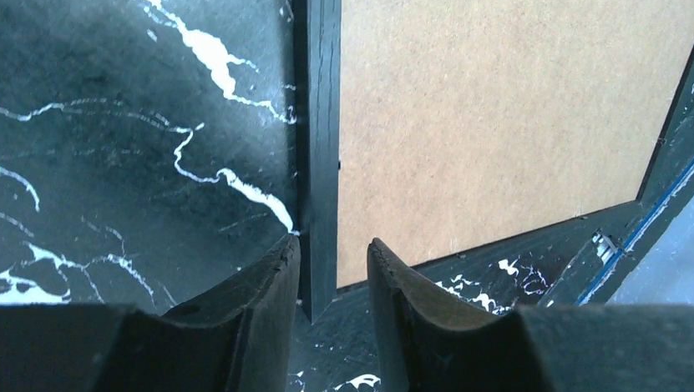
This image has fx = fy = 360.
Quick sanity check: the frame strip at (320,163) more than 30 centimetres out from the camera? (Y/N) N
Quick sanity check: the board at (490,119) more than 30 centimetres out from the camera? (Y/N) N
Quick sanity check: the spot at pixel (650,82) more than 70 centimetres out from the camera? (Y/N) N
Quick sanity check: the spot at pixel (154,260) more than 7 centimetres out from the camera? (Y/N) Y
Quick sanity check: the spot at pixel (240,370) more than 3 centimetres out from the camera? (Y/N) Y
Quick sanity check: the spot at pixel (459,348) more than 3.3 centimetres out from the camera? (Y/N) Y
